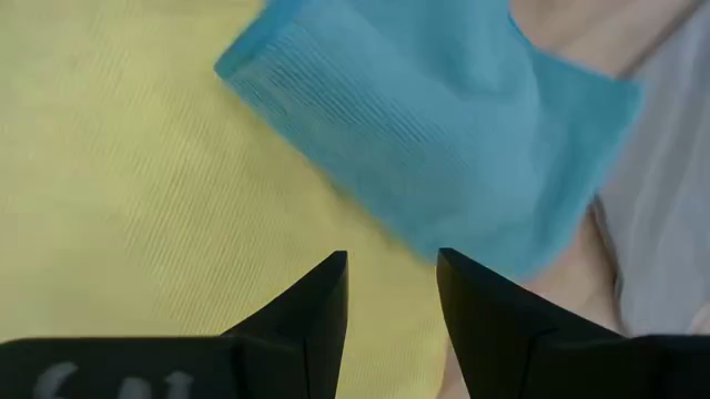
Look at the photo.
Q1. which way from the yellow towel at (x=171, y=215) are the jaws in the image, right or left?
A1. right

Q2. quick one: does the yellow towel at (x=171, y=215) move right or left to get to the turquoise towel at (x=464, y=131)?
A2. right

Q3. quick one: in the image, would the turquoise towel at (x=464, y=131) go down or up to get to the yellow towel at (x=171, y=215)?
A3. down

